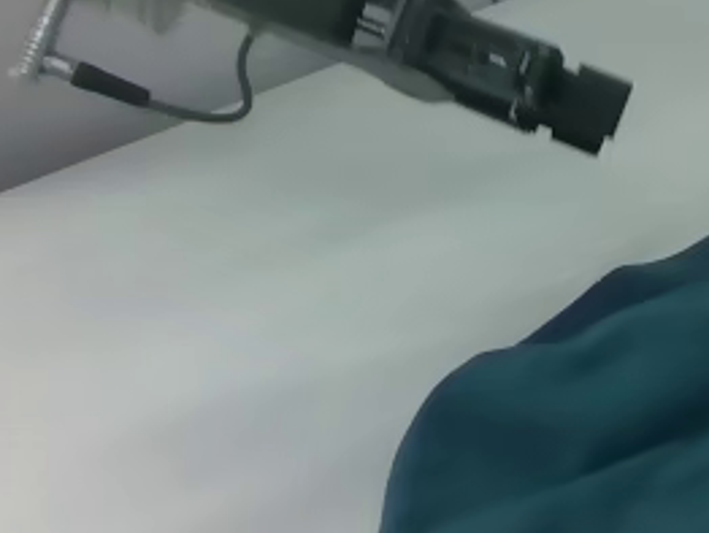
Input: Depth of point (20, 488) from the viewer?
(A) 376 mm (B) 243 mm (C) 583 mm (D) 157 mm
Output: (C) 583 mm
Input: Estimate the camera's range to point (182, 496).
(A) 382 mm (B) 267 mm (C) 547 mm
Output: (C) 547 mm
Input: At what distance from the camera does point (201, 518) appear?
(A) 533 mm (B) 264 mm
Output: (A) 533 mm
